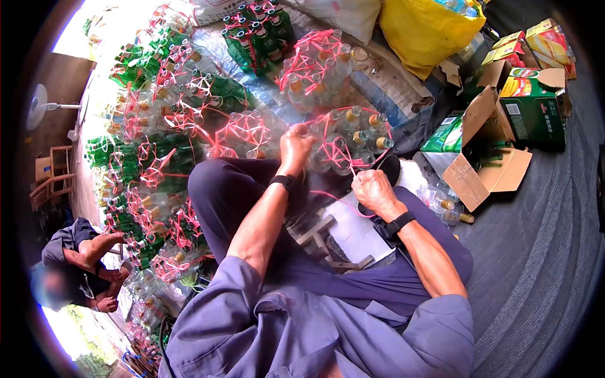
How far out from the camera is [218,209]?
0.318 metres

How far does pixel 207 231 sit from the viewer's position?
1.081 ft

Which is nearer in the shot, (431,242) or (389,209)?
(431,242)

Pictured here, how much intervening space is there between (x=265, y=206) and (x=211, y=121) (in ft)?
1.396

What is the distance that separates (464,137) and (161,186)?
1075 millimetres

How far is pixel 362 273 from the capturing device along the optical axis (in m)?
0.430

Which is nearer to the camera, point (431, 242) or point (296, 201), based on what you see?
point (431, 242)

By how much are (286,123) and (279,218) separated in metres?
0.478

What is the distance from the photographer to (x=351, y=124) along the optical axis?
0.583 m

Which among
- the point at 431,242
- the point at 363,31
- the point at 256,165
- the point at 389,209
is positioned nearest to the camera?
the point at 431,242

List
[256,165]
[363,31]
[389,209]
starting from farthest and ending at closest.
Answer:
1. [363,31]
2. [256,165]
3. [389,209]

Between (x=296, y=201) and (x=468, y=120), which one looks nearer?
(x=468, y=120)

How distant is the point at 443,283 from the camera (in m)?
0.252

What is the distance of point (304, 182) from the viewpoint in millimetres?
736

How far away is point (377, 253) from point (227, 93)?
861 mm

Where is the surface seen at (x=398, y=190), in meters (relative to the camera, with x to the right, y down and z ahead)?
(0.308, 0.004, 0.680)

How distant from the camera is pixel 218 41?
0.653 metres

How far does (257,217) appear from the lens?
354 mm

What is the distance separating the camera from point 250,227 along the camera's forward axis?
0.338 metres

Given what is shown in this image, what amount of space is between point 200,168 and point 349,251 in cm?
66.5

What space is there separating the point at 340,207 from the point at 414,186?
1.046 feet

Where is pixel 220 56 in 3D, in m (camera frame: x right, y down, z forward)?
(-0.447, -0.621, 0.673)

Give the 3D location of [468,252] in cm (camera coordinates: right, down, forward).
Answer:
(33.6, 13.9, 31.3)
